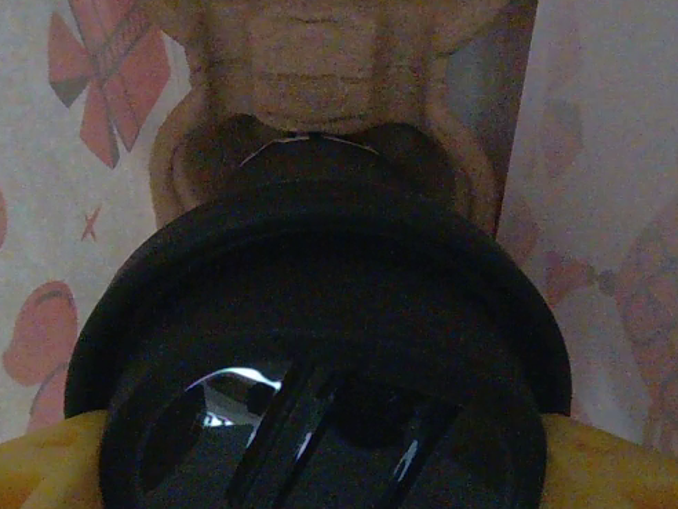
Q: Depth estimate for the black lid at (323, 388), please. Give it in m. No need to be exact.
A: 0.07
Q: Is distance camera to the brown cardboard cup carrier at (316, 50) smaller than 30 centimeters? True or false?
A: true
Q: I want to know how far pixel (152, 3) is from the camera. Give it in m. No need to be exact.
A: 0.14
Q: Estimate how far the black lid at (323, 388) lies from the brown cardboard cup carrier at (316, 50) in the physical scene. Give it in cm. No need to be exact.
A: 10
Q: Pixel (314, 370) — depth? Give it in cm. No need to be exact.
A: 7
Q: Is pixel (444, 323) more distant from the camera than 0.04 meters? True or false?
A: true
